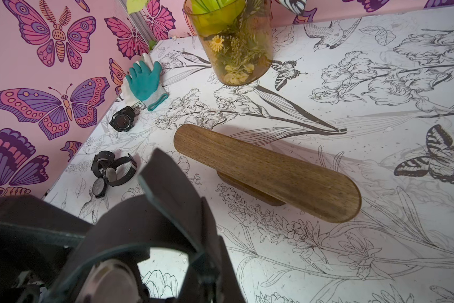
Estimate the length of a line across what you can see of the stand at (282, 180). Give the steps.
True size: about 24.5 cm
Edge pixels: (174, 145), (361, 206)
Apparent size = sqrt((361 - 174)^2 + (206 - 145)^2) = 197 px
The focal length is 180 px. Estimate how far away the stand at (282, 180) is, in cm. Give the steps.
Depth = focal length * true size / apparent size = 180 * 24.5 / 197 = 22.4 cm
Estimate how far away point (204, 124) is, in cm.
40.8
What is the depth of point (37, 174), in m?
0.555
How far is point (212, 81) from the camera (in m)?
0.471
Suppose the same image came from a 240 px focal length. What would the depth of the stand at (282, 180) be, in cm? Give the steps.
Depth = focal length * true size / apparent size = 240 * 24.5 / 197 = 29.8 cm
